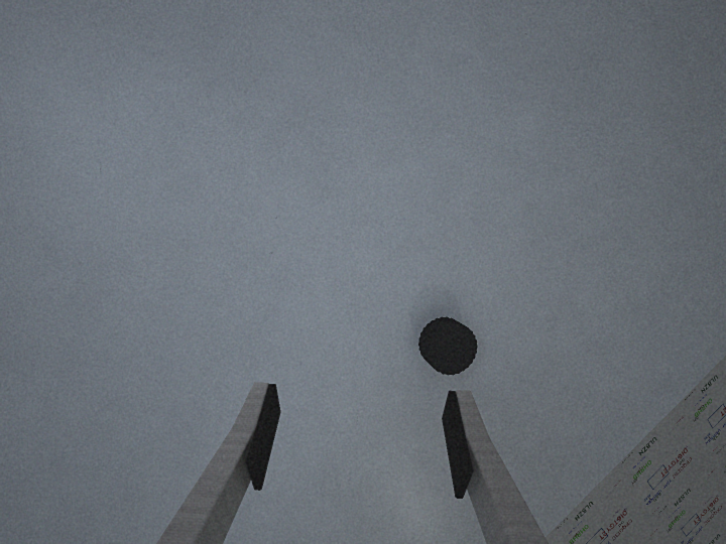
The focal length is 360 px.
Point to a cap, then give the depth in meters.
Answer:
[448, 346], 0.242 meters

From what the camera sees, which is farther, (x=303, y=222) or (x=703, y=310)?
(x=703, y=310)

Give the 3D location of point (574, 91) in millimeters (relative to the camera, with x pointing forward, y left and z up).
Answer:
(253, -149, 128)

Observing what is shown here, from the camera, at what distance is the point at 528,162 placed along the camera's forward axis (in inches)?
10.00

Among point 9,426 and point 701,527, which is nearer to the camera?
point 9,426

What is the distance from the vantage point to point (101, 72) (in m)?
0.187

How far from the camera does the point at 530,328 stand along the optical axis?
27.7cm

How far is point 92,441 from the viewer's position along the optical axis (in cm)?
21.5

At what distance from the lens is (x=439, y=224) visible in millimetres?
245

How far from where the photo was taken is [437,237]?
0.247m

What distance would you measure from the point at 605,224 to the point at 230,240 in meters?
0.275

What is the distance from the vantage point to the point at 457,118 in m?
0.237

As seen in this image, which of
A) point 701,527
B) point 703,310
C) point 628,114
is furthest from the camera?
point 701,527

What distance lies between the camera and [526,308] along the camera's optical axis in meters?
0.273

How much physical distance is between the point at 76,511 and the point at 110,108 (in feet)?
0.783

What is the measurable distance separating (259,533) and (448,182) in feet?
0.904

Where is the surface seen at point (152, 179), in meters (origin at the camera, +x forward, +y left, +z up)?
(0.201, 0.118, 0.052)

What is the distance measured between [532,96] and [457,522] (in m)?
0.329
